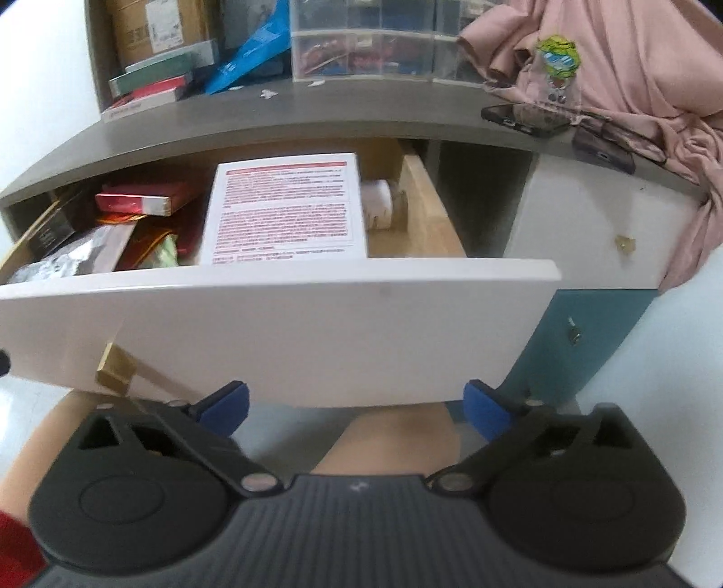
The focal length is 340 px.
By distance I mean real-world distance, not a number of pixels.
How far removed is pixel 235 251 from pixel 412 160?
18.3 centimetres

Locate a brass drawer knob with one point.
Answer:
(115, 369)

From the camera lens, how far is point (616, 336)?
55.2 centimetres

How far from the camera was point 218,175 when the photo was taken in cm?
25.7

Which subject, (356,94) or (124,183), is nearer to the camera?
(124,183)

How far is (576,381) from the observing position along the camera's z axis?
660 mm

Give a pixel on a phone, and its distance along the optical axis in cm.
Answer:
[524, 118], 29.2 cm

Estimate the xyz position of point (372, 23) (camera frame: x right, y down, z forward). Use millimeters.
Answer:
(21, -447, 399)

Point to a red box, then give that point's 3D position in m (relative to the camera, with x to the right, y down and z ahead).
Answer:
(135, 202), at (-0.226, -0.101, 0.273)

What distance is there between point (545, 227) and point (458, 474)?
0.400m

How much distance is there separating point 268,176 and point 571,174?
1.086 feet

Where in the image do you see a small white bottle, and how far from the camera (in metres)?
(377, 203), 0.288 metres

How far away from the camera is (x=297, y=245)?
0.231 metres

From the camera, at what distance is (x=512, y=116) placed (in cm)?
29.2

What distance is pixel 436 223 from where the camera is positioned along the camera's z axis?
219mm

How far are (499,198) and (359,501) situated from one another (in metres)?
0.421

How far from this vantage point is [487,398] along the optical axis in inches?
4.04

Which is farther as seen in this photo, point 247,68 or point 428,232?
point 247,68

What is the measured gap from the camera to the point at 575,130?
0.319m

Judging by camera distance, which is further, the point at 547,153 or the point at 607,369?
the point at 607,369

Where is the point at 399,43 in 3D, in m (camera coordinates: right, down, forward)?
(0.065, -0.424, 0.424)
